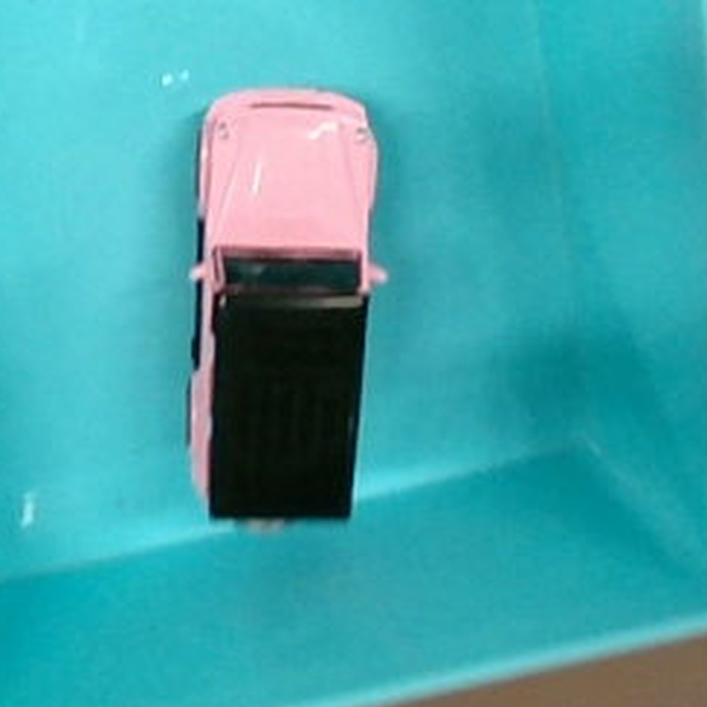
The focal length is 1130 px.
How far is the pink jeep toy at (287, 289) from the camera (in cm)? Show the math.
Real span: about 13.2 cm
Endpoints: (282, 520), (292, 91)
Apparent span = sqrt((292 - 282)^2 + (520 - 91)^2) = 429 px
Distance from the camera = focal length * real span / apparent span = 1130 * 13.2 / 429 = 34.8 cm
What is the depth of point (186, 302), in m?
0.380
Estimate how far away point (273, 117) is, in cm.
33.8
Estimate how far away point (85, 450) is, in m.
0.393
